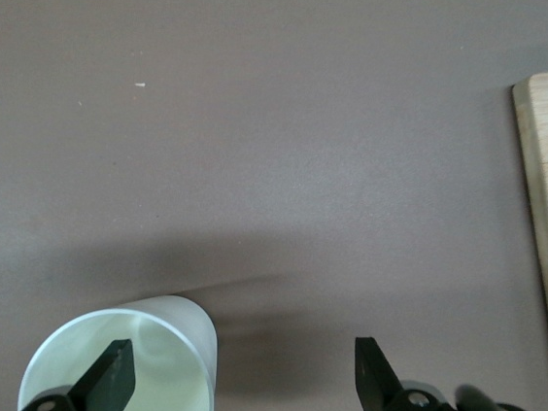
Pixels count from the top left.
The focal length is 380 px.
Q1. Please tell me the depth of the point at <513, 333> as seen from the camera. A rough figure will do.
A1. 9 inches.

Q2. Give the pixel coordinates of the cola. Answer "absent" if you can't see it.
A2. absent

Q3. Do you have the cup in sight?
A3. Yes.

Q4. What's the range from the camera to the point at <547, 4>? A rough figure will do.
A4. 9 inches.

